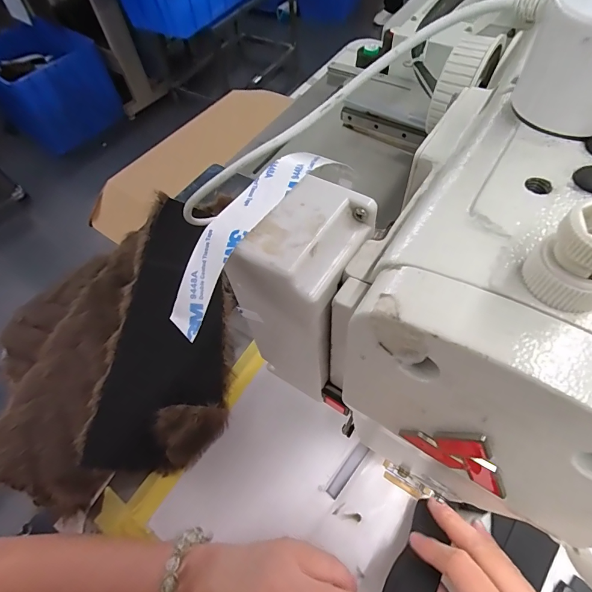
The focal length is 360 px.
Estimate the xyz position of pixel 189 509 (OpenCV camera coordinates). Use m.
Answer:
(-0.089, 0.178, 0.305)

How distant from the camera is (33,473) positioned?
30.7 centimetres

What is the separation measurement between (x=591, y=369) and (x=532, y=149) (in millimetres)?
77

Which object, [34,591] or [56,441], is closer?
[34,591]

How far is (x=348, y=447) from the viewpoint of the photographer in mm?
317

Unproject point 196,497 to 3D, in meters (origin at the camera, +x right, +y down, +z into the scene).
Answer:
(-0.084, 0.171, 0.309)

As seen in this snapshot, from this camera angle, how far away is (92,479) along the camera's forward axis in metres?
0.309

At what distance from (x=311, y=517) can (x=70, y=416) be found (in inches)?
9.02

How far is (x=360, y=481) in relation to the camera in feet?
0.996

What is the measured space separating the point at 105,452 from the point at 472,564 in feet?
0.956

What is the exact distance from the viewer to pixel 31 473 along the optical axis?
309mm

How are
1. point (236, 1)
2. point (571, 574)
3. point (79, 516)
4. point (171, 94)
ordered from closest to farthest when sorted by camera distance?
point (571, 574), point (79, 516), point (236, 1), point (171, 94)

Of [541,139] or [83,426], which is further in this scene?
[83,426]

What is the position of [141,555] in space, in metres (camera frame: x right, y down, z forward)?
(-0.105, 0.175, 0.247)

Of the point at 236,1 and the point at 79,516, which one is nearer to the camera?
the point at 79,516

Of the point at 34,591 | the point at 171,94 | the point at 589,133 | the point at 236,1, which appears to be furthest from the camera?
the point at 171,94

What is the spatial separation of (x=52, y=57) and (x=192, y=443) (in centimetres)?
266.3

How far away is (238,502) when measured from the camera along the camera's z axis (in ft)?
1.007

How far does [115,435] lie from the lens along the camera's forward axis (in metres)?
0.326

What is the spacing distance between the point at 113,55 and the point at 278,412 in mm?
2410

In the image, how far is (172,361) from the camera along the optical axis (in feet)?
1.180

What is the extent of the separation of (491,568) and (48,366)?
39.3 cm

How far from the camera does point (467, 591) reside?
0.678 feet
